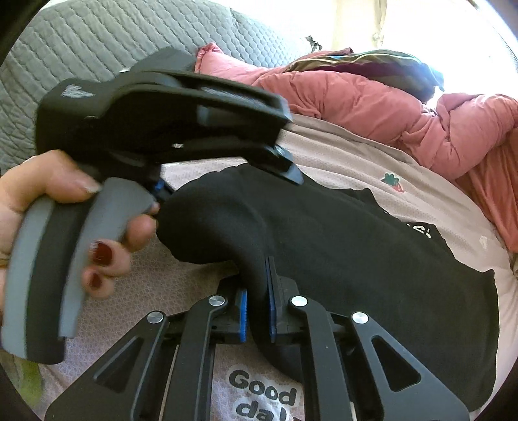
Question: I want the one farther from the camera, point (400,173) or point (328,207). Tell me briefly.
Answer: My answer is point (400,173).

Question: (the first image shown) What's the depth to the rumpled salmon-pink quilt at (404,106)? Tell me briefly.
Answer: The camera is 33.3 centimetres from the rumpled salmon-pink quilt at (404,106).

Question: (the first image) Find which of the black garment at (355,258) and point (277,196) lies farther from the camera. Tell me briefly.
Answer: Point (277,196) sits farther back.

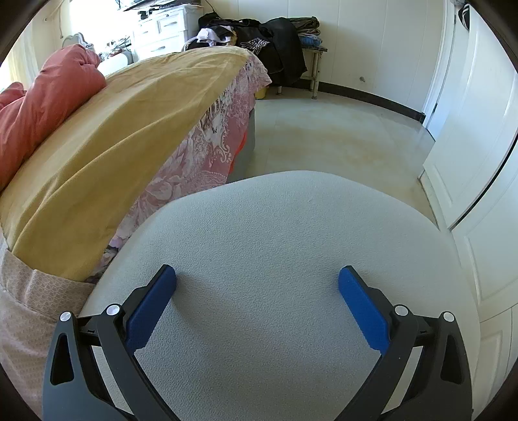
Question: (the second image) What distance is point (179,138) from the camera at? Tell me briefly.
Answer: Looks like 21.0 centimetres.

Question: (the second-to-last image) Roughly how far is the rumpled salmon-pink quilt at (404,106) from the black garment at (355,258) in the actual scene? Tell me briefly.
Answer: Approximately 44.8 centimetres.

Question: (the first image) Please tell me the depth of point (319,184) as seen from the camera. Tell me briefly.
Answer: Point (319,184) sits about 27.2 centimetres away.

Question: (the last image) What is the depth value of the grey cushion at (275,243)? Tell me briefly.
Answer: It's 12.0 centimetres away.

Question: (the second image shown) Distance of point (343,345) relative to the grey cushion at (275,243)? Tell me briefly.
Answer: Roughly 7.3 centimetres in a straight line.

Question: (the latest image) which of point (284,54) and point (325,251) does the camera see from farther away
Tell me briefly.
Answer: Point (284,54) is deeper.

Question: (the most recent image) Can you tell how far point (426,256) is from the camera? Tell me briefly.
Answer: I'd say 10.8 centimetres.

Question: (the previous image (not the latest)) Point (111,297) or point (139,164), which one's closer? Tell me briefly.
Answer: Point (139,164) is the nearer one.

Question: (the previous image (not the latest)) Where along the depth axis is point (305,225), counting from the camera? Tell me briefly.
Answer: The camera is 16.9 centimetres from point (305,225).

